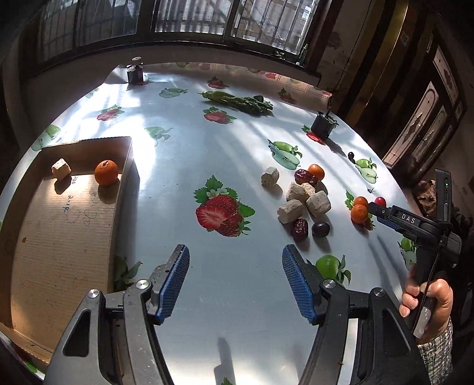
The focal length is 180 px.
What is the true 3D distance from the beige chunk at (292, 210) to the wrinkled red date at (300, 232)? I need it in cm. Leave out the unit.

3

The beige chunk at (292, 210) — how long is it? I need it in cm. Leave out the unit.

4

